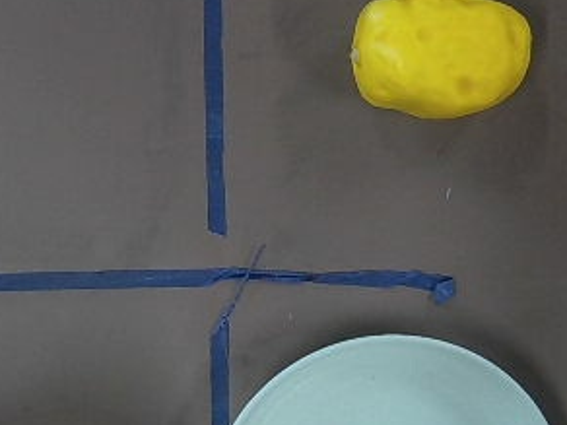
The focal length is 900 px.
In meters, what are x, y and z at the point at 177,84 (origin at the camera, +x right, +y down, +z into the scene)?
(-0.057, -0.069, 0.491)

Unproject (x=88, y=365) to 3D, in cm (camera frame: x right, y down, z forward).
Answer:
(-10.9, 8.5, 49.2)

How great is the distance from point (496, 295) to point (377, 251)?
0.073 m

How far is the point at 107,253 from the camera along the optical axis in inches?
19.31

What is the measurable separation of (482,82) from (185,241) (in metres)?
0.176

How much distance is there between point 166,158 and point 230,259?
65 millimetres

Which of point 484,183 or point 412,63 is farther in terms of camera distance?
point 484,183

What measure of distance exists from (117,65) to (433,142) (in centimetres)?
17.8

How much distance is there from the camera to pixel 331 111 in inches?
19.62

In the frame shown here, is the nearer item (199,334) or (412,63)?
(412,63)

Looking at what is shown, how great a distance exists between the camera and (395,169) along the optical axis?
503 millimetres

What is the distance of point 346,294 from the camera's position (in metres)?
0.503

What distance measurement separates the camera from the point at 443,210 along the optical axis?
50.6 cm

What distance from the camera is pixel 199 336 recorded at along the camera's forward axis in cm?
49.7

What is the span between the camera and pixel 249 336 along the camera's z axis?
1.639 feet

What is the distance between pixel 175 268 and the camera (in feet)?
1.622

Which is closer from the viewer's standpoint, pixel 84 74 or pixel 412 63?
pixel 412 63

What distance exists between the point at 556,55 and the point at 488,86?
2.94 inches

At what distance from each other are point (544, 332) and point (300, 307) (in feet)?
0.463

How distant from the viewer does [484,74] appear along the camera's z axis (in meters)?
0.454

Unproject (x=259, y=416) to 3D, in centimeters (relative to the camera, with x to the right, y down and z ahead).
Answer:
(-1.3, 11.1, 48.3)
